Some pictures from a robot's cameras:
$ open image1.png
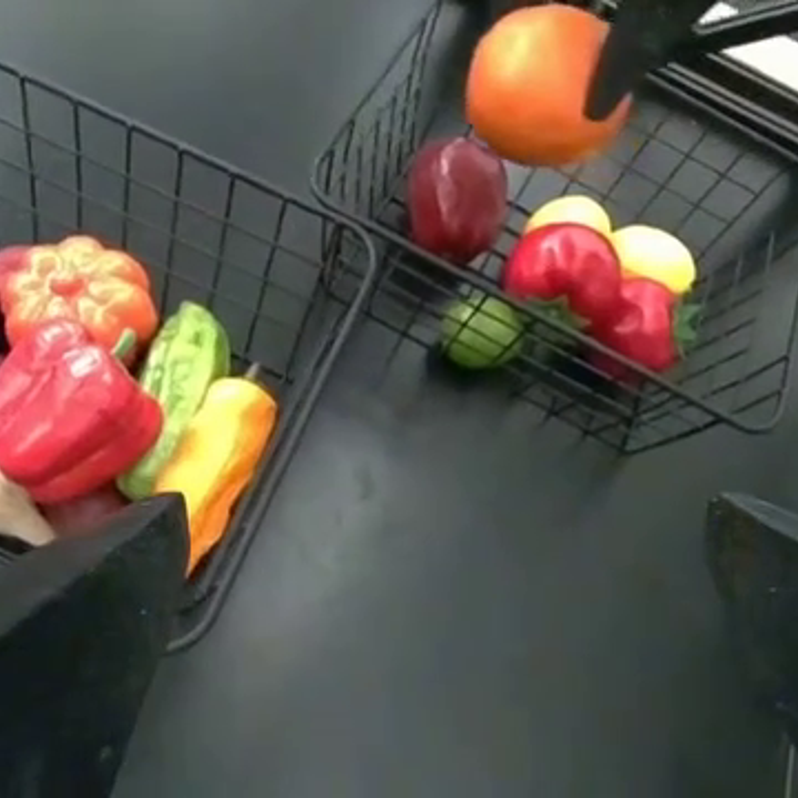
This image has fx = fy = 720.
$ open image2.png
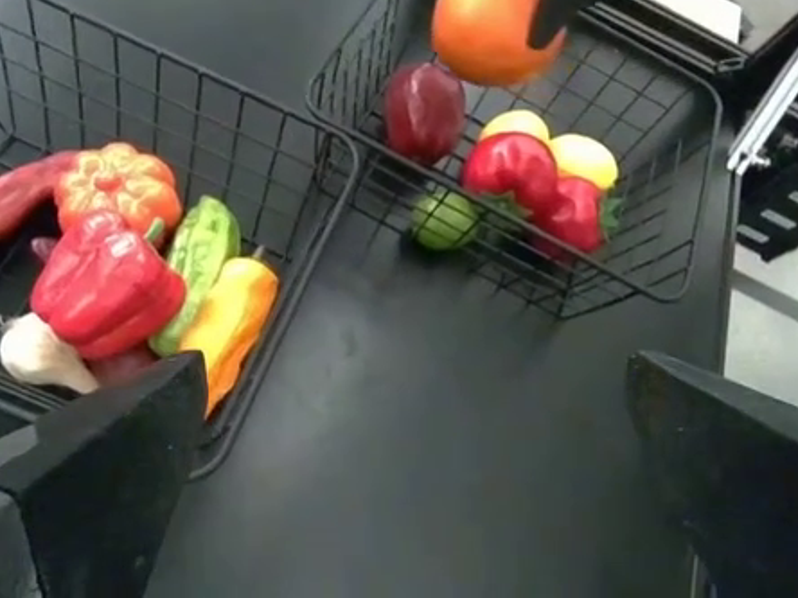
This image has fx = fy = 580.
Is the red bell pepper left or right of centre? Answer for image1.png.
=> Left.
